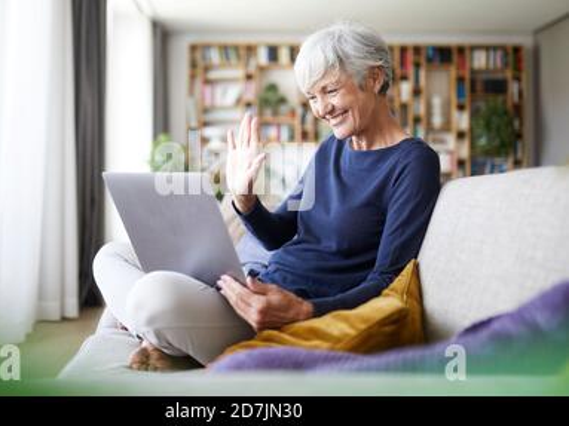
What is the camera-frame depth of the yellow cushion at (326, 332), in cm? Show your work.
Edges: (225, 355), (418, 263)
Physical span across the line of sight: about 29.9 cm
Span in the image = sqrt((418 - 225)^2 + (355 - 263)^2) = 214 px
Focal length: about 570 px
Distance = focal length * physical span / span in the image = 570 * 29.9 / 214 = 79.6 cm
